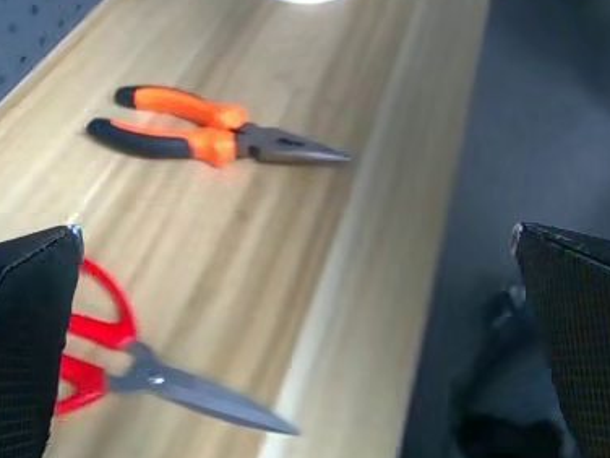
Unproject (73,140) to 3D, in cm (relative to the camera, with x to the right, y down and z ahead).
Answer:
(-14.0, -5.4, 37.5)

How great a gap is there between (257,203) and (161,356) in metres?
0.104

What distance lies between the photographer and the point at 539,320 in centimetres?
10.2

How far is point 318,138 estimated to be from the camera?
391mm

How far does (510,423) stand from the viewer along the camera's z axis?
52.7cm

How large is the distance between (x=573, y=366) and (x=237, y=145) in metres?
0.294

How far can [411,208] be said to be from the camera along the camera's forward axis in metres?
0.360

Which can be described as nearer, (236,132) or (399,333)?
(399,333)

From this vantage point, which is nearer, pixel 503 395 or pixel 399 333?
pixel 399 333

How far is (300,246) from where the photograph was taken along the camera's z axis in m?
0.337

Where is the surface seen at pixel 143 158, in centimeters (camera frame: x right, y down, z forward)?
(-9.5, -4.2, 37.0)

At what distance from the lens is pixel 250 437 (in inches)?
10.60

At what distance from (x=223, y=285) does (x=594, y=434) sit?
243 mm

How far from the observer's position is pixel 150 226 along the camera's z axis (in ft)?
1.106

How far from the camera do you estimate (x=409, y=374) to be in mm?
295

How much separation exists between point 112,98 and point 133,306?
163 millimetres

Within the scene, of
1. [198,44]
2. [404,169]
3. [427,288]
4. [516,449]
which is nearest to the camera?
[427,288]

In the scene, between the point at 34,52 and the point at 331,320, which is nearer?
the point at 331,320

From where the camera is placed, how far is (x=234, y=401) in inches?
10.90

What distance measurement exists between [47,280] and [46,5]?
0.388 metres

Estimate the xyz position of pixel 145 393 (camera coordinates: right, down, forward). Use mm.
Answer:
(-70, 72, 277)

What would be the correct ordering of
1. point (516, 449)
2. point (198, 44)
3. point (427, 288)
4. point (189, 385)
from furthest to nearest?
point (516, 449), point (198, 44), point (427, 288), point (189, 385)

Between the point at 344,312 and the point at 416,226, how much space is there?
0.229 feet
